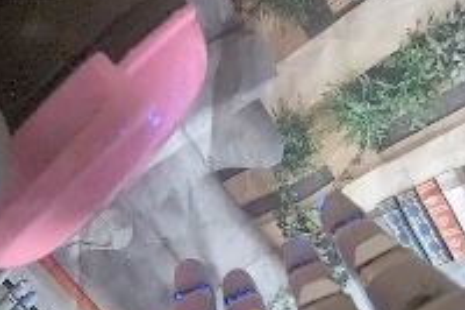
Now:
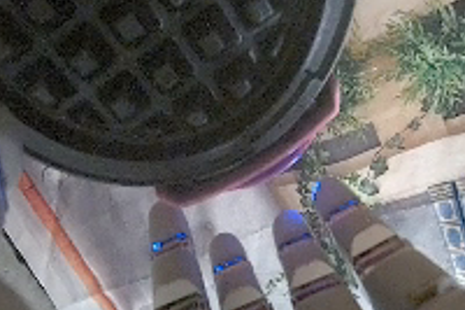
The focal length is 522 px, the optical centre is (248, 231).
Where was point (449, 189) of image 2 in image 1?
[393, 203]
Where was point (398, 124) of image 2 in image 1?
[345, 162]
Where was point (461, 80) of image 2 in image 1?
[383, 122]
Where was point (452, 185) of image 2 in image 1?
[394, 199]
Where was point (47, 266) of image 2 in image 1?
out of view
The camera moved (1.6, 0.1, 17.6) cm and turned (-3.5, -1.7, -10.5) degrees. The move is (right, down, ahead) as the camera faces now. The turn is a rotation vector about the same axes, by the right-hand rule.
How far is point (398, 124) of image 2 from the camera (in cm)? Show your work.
Same point in image 1: (345, 162)
Lens distortion: small, but non-square pixels can throw off triangulation
Depth by eye ~ 60.5 cm
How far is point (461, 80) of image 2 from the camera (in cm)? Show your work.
Same point in image 1: (383, 122)
Lens distortion: small, but non-square pixels can throw off triangulation
Depth by eye ~ 56.0 cm
